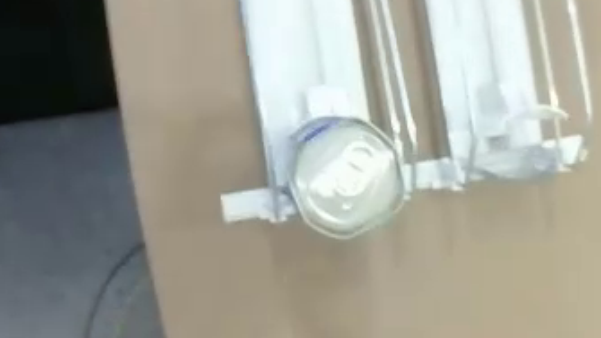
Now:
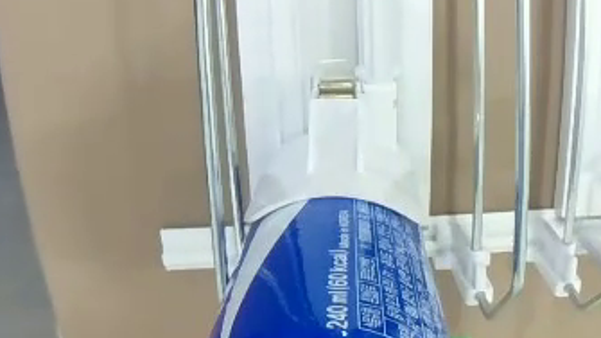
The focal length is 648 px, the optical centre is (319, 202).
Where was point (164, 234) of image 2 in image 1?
[223, 198]
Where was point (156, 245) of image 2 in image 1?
[220, 207]
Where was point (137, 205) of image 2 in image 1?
[208, 184]
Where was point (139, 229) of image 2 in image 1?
[209, 199]
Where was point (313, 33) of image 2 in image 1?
[299, 72]
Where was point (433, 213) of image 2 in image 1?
hidden
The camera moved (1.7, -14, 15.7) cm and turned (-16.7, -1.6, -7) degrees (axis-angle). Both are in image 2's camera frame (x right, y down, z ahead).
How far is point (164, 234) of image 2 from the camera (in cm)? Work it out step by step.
In image 1: (223, 198)
Lens distortion: small
Corrected for the turn = (223, 198) rotated by (16.7, 1.6, 7) degrees = (251, -7)
Parallax in y = -7 - 234 = -241 px
Pixels from centre = -7 - 202 = -209 px
Depth = (focal length × move down - pixels from centre × move ahead) / parallax = (648 × (-14) - (-209) × 15.7) / (-241) = (-9072 - (-3281.3)) / (-241) = -5790.7 / (-241) = 24.0 cm
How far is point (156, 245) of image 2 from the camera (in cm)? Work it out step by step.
In image 1: (220, 207)
Lens distortion: small
Corrected for the turn = (220, 207) rotated by (16.7, 1.6, 7) degrees = (247, 2)
Parallax in y = 2 - 245 = -243 px
Pixels from centre = 2 - 202 = -200 px
Depth = (focal length × move down - pixels from centre × move ahead) / parallax = (648 × (-14) - (-200) × 15.7) / (-243) = (-9072 - (-3140)) / (-243) = -5932 / (-243) = 24.4 cm
